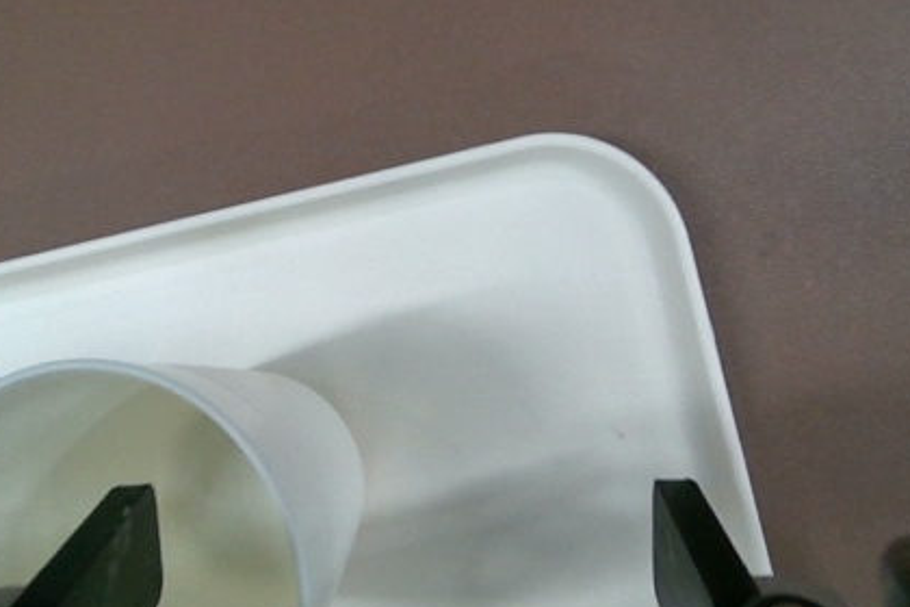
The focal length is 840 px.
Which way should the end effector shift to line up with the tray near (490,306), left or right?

right

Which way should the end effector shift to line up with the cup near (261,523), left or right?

left

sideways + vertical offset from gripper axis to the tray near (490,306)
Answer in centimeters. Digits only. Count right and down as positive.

1.9, -2.3

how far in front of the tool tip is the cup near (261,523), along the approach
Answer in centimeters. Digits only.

4.6

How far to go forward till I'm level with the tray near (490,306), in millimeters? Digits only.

55

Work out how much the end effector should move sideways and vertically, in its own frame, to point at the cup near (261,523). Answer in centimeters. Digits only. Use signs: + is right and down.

-4.0, 3.1

